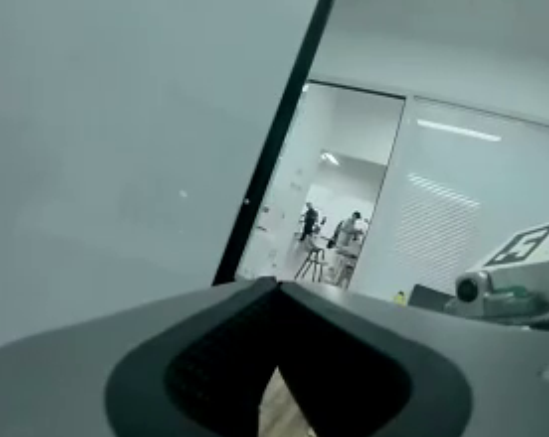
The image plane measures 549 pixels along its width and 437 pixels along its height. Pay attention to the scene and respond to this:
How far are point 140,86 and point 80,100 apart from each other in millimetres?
86

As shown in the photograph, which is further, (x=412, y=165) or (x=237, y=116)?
(x=412, y=165)

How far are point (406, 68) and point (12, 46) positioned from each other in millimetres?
2600

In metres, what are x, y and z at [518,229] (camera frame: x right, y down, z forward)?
(1.715, 0.163, 1.826)

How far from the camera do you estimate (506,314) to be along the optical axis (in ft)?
0.541

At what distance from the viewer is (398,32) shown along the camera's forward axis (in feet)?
7.177

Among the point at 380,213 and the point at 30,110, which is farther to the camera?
the point at 380,213

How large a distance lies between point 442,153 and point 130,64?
2287mm

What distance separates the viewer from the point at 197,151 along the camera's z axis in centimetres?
35.2

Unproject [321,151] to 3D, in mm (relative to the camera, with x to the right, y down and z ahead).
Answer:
(418, -582, 2593)

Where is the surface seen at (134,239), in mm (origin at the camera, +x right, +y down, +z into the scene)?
(-170, 30, 355)

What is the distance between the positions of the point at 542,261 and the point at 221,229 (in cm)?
30.7

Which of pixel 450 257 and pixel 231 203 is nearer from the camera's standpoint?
pixel 231 203

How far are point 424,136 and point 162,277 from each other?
7.527ft

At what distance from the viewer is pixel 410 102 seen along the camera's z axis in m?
2.164

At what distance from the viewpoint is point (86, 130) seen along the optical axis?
0.337 m

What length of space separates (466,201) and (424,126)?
66.1 cm

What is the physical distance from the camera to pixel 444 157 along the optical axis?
205.9cm

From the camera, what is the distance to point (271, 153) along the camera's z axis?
35.7 cm

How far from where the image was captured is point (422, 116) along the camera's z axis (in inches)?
83.70

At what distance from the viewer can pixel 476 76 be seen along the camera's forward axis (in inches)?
76.29
